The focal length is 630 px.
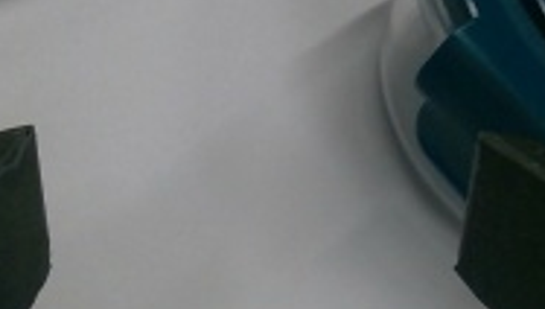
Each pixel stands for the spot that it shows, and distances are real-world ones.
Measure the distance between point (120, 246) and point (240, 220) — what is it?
36mm

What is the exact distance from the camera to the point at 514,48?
0.501ft

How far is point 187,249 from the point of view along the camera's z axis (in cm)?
17.3

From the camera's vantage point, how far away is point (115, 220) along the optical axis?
0.558 ft

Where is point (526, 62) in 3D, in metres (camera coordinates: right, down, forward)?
(0.057, -0.021, 0.152)

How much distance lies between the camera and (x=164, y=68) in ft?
0.660

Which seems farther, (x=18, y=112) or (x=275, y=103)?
(x=275, y=103)

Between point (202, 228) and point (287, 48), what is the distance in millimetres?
76

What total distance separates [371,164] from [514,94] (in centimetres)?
6.7

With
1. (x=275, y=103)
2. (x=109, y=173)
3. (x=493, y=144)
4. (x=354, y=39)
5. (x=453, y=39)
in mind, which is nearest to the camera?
(x=493, y=144)

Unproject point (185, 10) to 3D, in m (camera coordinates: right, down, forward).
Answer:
(-0.030, -0.049, 0.216)

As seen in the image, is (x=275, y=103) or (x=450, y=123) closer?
(x=450, y=123)

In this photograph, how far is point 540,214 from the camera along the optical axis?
0.092 m

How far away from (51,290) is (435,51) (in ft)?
0.367

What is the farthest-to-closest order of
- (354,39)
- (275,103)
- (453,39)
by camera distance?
1. (354,39)
2. (275,103)
3. (453,39)

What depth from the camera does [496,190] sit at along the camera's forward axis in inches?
3.95

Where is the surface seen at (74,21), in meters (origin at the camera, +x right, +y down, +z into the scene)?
(-0.064, -0.042, 0.199)

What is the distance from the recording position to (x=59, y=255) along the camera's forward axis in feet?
0.526

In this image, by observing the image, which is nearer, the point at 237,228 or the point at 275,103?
the point at 237,228

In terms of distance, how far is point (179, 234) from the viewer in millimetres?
174

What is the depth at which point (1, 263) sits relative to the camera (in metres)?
0.086

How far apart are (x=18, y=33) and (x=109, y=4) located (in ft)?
0.104
